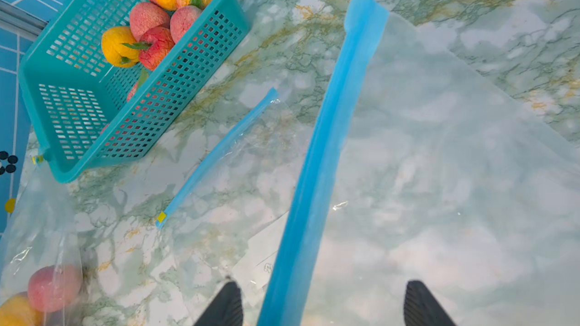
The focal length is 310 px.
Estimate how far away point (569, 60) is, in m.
0.321
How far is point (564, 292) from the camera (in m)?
0.279
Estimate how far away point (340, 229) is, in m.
0.357
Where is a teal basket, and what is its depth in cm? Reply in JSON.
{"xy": [70, 116], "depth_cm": 48.7}
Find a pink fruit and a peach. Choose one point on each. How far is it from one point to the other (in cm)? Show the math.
Pink fruit: at (55, 283), depth: about 43.7 cm
Peach: at (149, 17), depth: about 49.1 cm
Offset in the image plane: about 38.8 cm
Depth offset = 49.1 - 43.7 = 5.4 cm
Total distance = sqrt(offset in the image plane^2 + depth offset^2) = sqrt(38.8^2 + 5.4^2) = 39.2 cm
